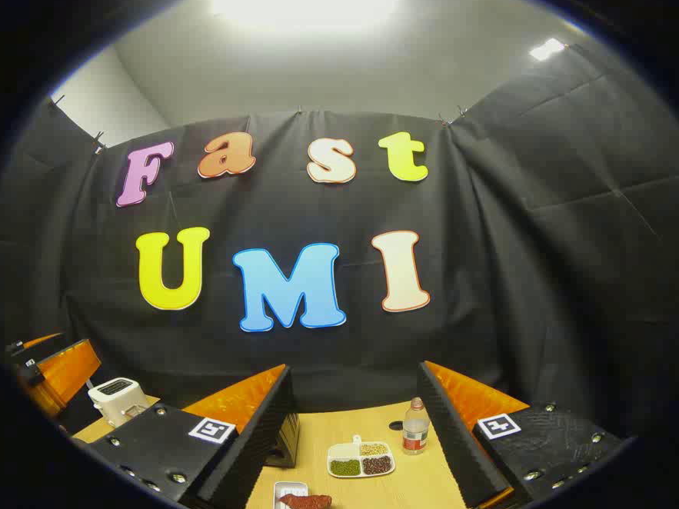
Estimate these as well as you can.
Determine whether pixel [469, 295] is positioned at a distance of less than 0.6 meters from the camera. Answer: No.
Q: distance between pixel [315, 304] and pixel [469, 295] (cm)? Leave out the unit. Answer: 53.8
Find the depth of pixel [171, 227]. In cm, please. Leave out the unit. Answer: 73.7
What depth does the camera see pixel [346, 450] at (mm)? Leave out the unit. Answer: 417
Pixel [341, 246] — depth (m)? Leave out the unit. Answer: 0.806
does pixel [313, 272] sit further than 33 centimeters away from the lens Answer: Yes.
